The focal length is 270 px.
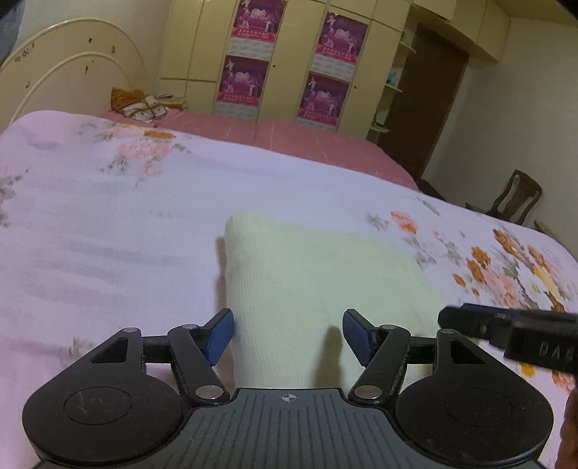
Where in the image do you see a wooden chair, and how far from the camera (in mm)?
(513, 197), 1892 mm

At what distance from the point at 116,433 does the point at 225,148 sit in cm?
44.7

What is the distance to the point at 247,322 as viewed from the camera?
0.15m

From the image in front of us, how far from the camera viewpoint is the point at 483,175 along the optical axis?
2.34 m

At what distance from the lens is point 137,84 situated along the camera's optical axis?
4.866 feet

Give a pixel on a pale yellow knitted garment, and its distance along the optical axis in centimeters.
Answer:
(311,274), 19.6 centimeters

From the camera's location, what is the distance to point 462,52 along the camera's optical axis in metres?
2.16

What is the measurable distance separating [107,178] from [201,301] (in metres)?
0.22

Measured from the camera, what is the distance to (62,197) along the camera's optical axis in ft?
0.73

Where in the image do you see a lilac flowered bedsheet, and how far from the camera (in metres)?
(108,224), 0.226 metres

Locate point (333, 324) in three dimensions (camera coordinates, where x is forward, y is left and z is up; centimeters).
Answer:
(16.1, -2.7, -4.6)

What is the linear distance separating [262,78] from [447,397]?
8.360ft

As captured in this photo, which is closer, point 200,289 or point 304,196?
point 200,289

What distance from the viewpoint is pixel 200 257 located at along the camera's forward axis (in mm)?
234

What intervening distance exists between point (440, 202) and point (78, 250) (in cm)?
64.9

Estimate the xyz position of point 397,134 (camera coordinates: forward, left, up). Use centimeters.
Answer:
(291.7, -131.6, 142.8)

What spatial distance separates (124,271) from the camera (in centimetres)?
19.4

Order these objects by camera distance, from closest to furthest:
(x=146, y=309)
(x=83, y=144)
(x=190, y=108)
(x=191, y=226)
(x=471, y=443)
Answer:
1. (x=471, y=443)
2. (x=146, y=309)
3. (x=191, y=226)
4. (x=83, y=144)
5. (x=190, y=108)

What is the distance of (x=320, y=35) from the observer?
1805 millimetres

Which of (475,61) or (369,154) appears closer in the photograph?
(369,154)
